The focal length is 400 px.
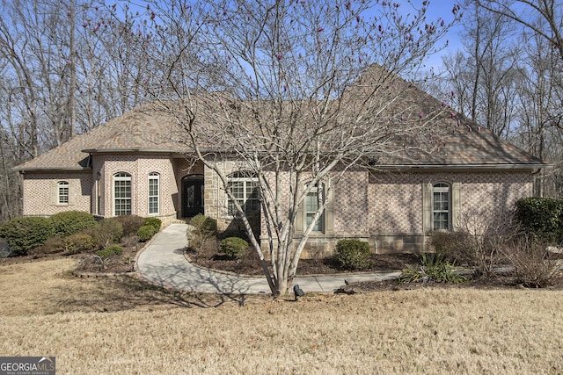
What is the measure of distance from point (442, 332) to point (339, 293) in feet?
13.0

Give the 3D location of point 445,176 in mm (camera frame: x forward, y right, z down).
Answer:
(14477, 5917, -412)

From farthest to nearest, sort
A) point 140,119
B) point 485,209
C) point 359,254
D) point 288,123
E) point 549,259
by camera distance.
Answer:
point 140,119
point 485,209
point 359,254
point 549,259
point 288,123

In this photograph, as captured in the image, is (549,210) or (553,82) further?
(553,82)

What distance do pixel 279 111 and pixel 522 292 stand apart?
236 inches

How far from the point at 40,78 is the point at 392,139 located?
1179 inches

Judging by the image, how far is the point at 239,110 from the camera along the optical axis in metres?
8.03

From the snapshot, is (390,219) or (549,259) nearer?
(549,259)

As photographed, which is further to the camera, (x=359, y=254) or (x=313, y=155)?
(x=359, y=254)

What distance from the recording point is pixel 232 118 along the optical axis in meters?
7.88

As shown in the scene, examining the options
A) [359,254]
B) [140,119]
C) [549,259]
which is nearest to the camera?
[549,259]

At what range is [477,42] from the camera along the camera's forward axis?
2869 centimetres

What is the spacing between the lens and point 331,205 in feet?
44.3

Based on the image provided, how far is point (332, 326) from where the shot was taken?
5789mm

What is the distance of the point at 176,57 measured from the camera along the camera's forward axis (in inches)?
272

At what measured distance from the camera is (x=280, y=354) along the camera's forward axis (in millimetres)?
4680

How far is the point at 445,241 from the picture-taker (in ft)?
37.9

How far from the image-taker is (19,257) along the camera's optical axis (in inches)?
630

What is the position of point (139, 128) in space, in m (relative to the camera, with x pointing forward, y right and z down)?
(19.83, -7.02, -2.91)

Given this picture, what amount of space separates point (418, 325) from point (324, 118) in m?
3.71

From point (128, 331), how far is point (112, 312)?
2467 mm

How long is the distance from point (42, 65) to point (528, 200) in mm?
32268

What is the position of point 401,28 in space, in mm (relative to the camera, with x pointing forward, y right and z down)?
(7395, 2212, -2933)
